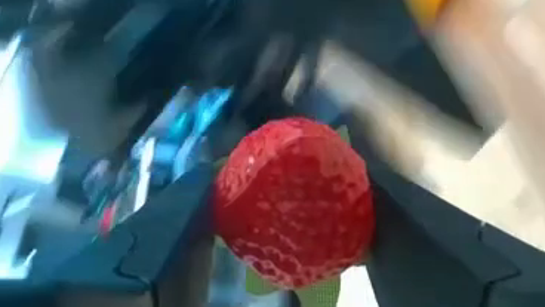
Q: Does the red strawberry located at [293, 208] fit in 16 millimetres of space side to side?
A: no
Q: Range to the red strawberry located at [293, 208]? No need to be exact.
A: ~87 millimetres
